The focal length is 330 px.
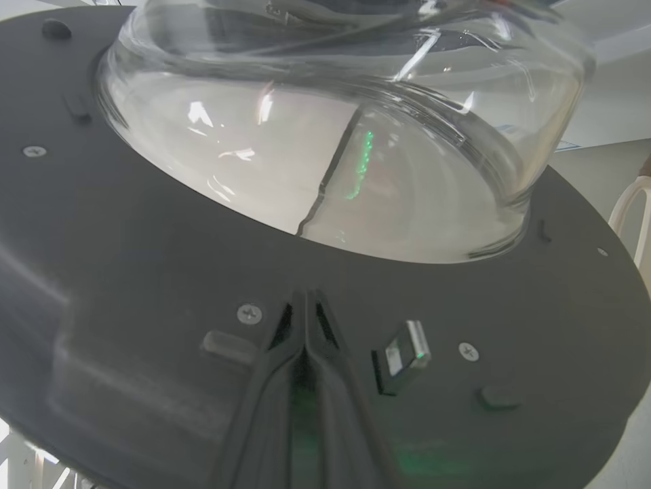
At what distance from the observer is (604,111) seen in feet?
1.33

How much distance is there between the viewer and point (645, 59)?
298mm

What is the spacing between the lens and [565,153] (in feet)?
1.99

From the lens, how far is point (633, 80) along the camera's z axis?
331mm

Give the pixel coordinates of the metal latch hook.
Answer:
(403, 354)

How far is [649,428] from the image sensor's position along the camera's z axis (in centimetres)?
40.4

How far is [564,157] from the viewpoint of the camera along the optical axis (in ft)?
2.00

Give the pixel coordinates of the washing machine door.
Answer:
[64, 272]

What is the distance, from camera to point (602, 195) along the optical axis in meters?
0.53

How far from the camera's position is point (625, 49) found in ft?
0.98
